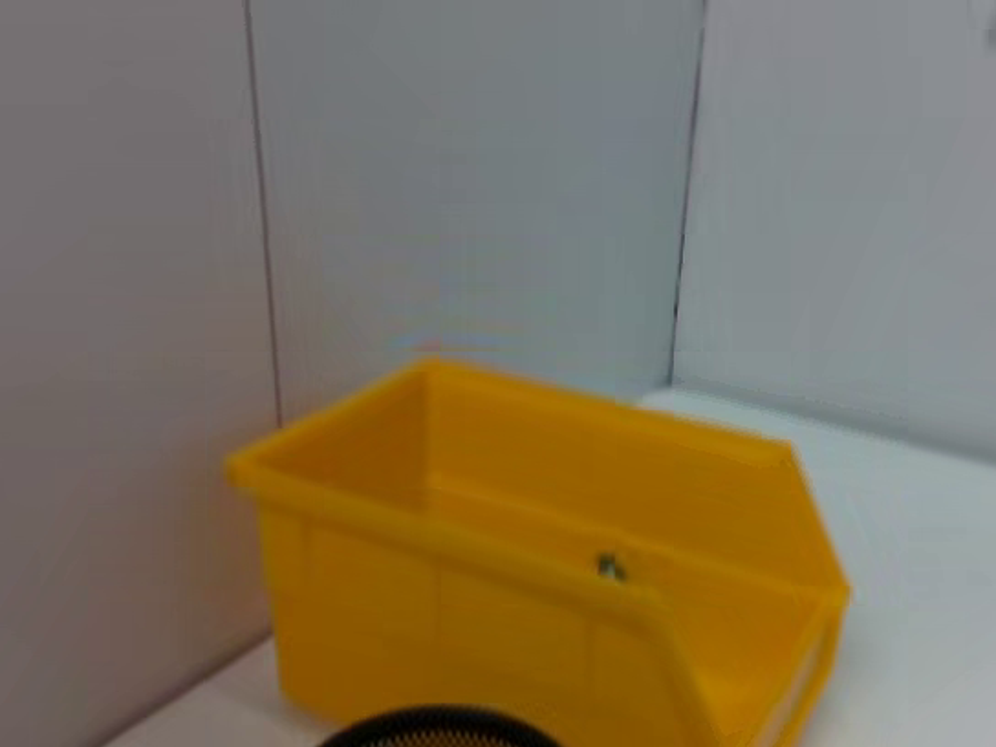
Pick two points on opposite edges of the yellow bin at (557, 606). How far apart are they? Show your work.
Actual span ≈ 23.6 cm
Edges: (261, 535), (830, 676)
Span in pixels = √((830 − 261)² + (676 − 535)²) = 586 px
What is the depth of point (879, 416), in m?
0.793
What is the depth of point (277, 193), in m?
0.470
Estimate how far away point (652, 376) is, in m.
0.837
